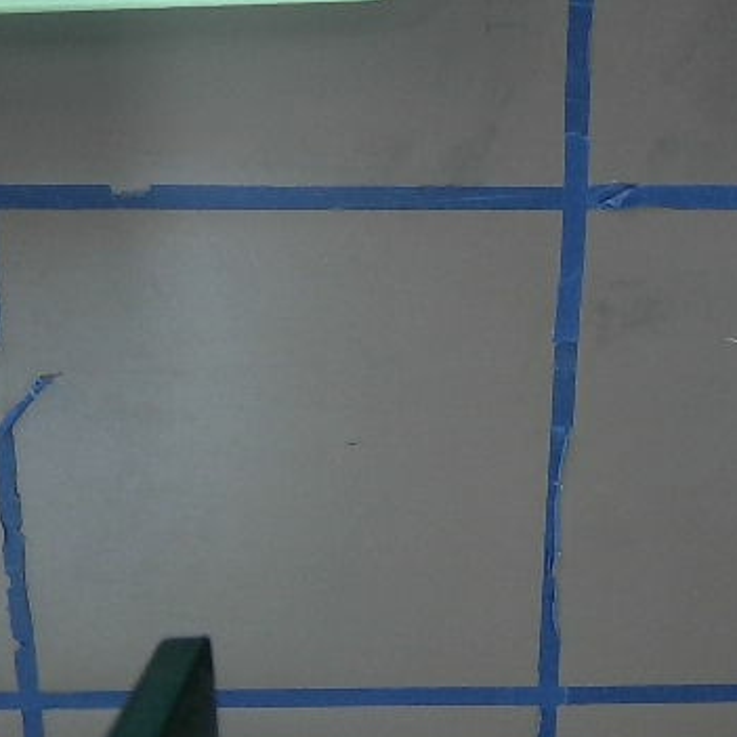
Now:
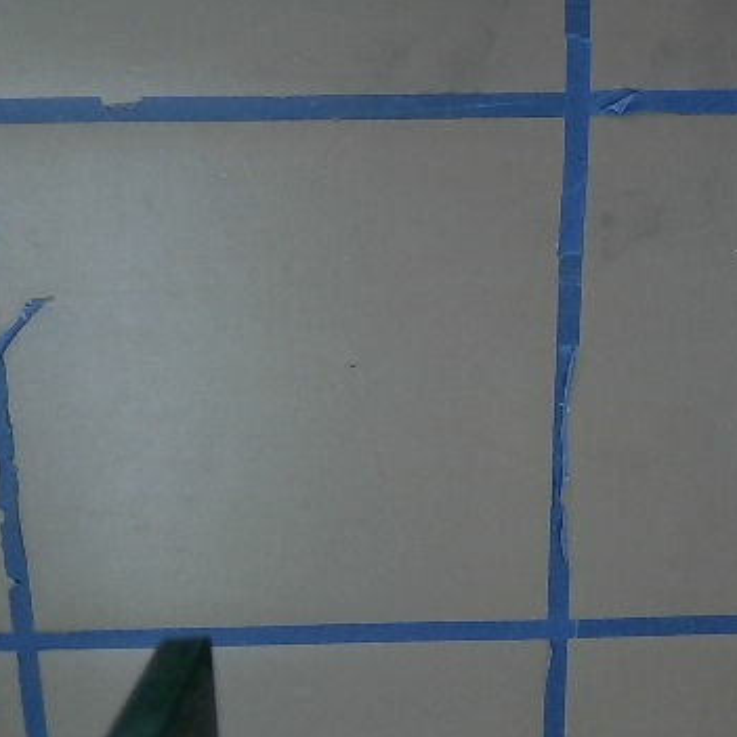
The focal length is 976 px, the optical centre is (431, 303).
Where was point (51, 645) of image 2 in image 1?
[54, 705]
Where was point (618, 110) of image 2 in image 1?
[615, 204]
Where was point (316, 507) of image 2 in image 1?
[314, 577]
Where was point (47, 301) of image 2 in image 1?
[55, 378]
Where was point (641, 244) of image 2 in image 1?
[635, 332]
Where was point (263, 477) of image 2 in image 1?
[263, 548]
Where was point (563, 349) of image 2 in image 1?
[558, 431]
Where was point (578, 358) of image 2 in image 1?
[572, 439]
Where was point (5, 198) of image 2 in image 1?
[16, 280]
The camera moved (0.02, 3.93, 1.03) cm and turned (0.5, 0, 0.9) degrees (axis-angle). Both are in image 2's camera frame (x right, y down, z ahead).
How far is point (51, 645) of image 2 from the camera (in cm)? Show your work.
In image 1: (54, 705)
Lens distortion: small
Without the rotation = (54, 705) rotated by (-0.5, 0, -0.9) degrees = (59, 721)
Shift in y = 721 − 645 = 76 px
Pixels from centre = 721 − 303 = 418 px
Depth = (focal length × move down − pixels from centre × move ahead) / shift = (976 × 3.93 − 418 × 1.03) / 76 = (3835.68 − 430.54) / 76 = 3405.14 / 76 = 44.8 cm
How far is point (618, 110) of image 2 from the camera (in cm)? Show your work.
In image 1: (615, 204)
Lens distortion: small
Without the rotation = (615, 204) rotated by (-0.5, 0, -0.9) degrees = (613, 210)
Shift in y = 210 − 110 = 100 px
Pixels from centre = 210 − 303 = -93 px
Depth = (focal length × move down − pixels from centre × move ahead) / shift = (976 × 3.93 − (-93) × 1.03) / 100 = (3835.68 − (-95.79)) / 100 = 3931.47 / 100 = 39.3 cm
